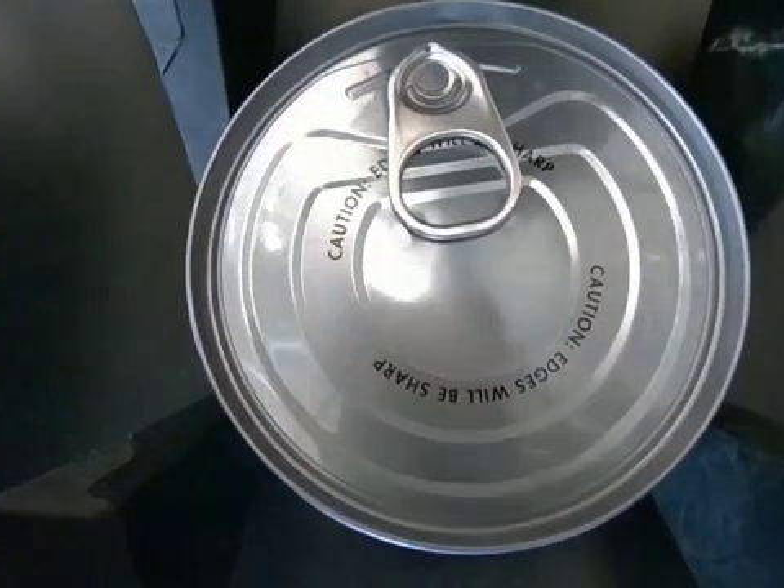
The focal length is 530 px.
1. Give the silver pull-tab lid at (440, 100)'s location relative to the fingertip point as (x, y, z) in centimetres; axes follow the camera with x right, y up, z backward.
[-0.4, 5.0, 2.6]
